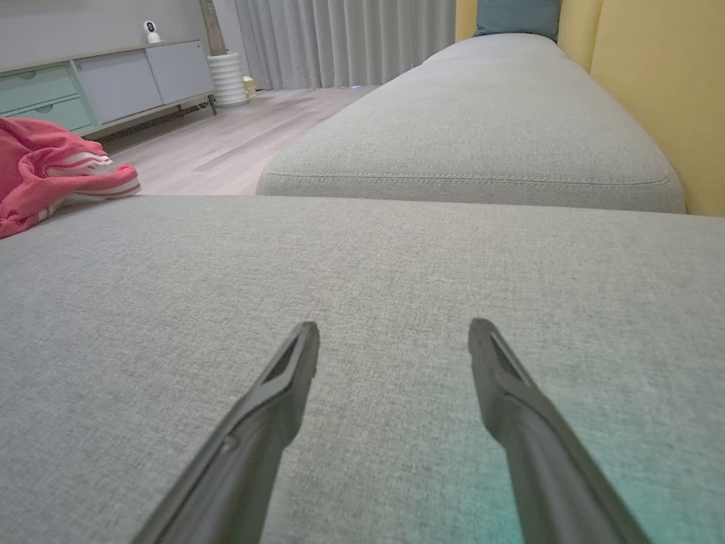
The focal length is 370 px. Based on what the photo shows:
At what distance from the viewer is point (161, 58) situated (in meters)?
2.454

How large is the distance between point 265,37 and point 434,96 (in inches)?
141.93

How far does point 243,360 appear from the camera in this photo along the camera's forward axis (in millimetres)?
147

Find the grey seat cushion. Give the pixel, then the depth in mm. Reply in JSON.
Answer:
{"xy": [388, 258], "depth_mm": 203}

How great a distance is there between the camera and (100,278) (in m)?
0.225

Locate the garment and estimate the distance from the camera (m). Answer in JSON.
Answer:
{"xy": [18, 174], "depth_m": 0.364}

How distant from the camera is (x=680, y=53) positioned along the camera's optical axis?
1.627 feet

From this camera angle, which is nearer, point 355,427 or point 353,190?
point 355,427

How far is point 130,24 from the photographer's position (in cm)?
260.8

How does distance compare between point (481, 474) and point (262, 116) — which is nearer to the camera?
point (481, 474)

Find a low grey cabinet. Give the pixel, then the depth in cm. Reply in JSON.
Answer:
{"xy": [54, 84], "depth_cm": 191.1}

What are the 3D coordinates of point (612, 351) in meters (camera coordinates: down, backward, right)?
(0.029, -0.126, 0.091)

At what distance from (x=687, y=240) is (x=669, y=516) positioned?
6.96 inches

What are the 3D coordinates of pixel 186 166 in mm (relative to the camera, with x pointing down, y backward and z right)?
(-490, -1840, -823)

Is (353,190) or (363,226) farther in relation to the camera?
(353,190)

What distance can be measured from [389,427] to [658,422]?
3.20 inches

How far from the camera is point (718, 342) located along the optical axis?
0.406ft

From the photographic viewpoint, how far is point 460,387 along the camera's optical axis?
0.122 metres

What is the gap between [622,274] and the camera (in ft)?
0.551

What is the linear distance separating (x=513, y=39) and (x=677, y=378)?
2.072m
